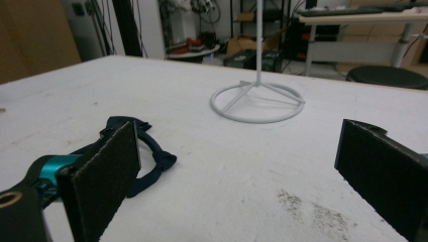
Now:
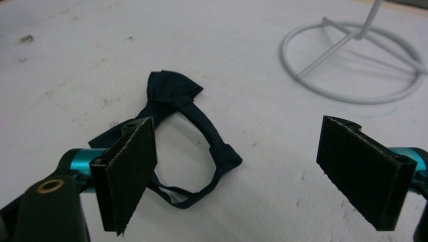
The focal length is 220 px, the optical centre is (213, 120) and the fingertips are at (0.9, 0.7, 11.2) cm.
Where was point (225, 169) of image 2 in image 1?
[163, 164]
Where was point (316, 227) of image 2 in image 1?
[232, 192]
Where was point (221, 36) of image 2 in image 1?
[168, 97]
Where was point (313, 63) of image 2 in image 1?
[230, 102]
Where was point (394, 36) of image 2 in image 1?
[284, 87]
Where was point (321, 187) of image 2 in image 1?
[237, 170]
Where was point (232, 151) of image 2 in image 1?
[169, 153]
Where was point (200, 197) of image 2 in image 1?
[145, 186]
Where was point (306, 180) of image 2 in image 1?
[226, 168]
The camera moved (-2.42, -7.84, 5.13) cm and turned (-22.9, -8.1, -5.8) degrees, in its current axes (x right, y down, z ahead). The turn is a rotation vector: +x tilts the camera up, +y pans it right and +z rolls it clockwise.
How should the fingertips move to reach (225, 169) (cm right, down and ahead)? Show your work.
Same point in image 1: (163, 164)
Lens distortion: small
Corrected for the turn = (163, 164) rotated by (22.9, 8.1, 5.8) degrees = (195, 71)
Disparity in y = 71 - 169 = -98 px
Pixels from centre = 71 - 120 = -49 px
Depth = (focal length * move down - pixels from centre * move ahead) / disparity = (220 * (-7.84) - (-49) * 5.13) / (-98) = (-1724.8 - (-251.37)) / (-98) = -1473.43 / (-98) = 15.0 cm
Right of the camera = (x - centre x) * depth / focal length = (225 - 213) * 15.0 / 220 = 0.8 cm
Down from the camera = (y - centre y) * depth / focal length = (169 - 120) * 15.0 / 220 = 3.3 cm
Offset = (right, down, depth) - fingertips = (0.8, 3.3, 15.0) - (0.9, 0.7, 11.2) = (-0.1, 2.6, 3.8) cm
Is that point where the fingertips would close? no
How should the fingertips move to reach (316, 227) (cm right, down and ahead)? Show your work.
Same point in image 1: (232, 192)
Lens distortion: small
Corrected for the turn = (232, 192) rotated by (22.9, 8.1, 5.8) degrees = (260, 105)
Disparity in y = 105 - 227 = -122 px
Pixels from centre = 105 - 120 = -15 px
Depth = (focal length * move down - pixels from centre * move ahead) / disparity = (220 * (-7.84) - (-15) * 5.13) / (-122) = (-1724.8 - (-76.95)) / (-122) = -1647.85 / (-122) = 13.5 cm
Right of the camera = (x - centre x) * depth / focal length = (316 - 213) * 13.5 / 220 = 6.3 cm
Down from the camera = (y - centre y) * depth / focal length = (227 - 120) * 13.5 / 220 = 6.6 cm
Offset = (right, down, depth) - fingertips = (6.3, 6.6, 13.5) - (0.9, 0.7, 11.2) = (5.4, 5.9, 2.3) cm
Is that point where the fingertips would close? no
